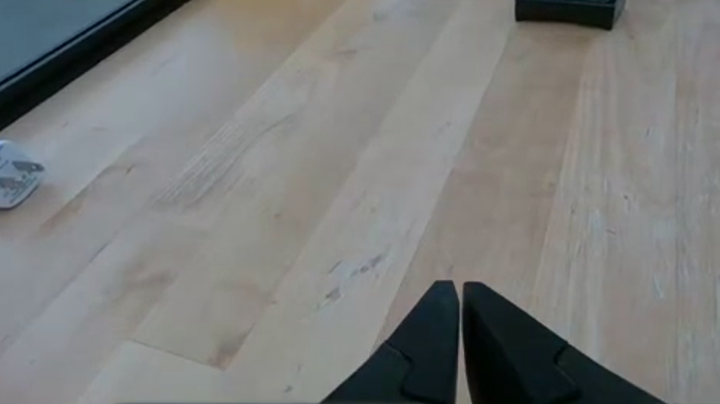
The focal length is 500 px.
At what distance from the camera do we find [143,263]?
0.222 meters

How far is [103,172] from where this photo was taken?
0.283 m

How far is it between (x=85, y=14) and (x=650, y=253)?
3.617m

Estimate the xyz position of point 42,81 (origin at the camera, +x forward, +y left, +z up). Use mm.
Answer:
(369, 220, 84)

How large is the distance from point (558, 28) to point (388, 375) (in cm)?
29.1

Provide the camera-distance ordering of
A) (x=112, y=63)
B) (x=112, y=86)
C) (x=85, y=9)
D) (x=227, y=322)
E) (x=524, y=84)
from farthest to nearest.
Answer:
(x=85, y=9)
(x=112, y=63)
(x=112, y=86)
(x=524, y=84)
(x=227, y=322)

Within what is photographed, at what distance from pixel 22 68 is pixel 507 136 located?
33.5cm

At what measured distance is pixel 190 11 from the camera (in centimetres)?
44.1

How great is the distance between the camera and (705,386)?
5.16 inches

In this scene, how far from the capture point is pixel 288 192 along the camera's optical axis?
0.777 ft

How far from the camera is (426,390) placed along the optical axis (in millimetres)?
61

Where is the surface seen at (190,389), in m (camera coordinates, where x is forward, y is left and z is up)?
(0.171, 0.056, -0.063)

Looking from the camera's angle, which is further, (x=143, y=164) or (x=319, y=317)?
(x=143, y=164)

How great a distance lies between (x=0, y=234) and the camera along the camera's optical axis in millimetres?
259

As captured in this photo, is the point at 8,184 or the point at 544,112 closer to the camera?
the point at 544,112

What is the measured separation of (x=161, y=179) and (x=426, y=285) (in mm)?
158

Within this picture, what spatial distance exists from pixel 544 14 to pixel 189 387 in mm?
282

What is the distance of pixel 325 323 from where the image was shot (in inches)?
7.01

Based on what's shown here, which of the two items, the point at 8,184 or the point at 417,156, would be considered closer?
the point at 417,156

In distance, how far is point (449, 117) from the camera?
253mm

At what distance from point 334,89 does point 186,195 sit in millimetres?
104

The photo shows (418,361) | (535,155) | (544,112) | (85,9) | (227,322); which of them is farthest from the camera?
(85,9)

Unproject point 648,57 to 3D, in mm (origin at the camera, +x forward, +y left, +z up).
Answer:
(255, -157, 79)
